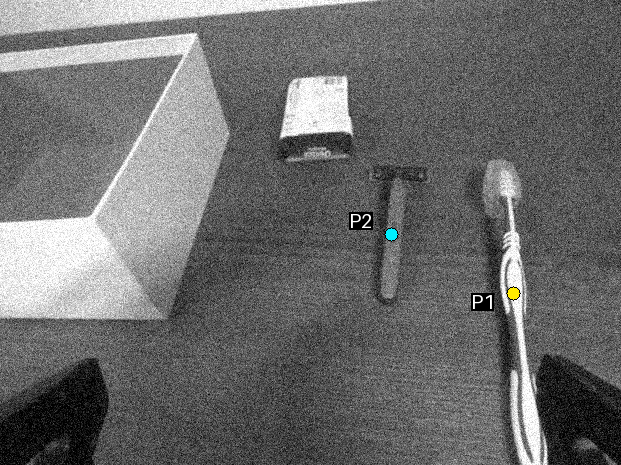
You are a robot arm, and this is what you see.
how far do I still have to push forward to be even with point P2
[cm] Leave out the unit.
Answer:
16.9
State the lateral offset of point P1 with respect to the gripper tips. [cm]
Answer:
right 10.9
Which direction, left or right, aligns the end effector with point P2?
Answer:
right
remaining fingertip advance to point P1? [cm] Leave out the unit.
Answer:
12.3
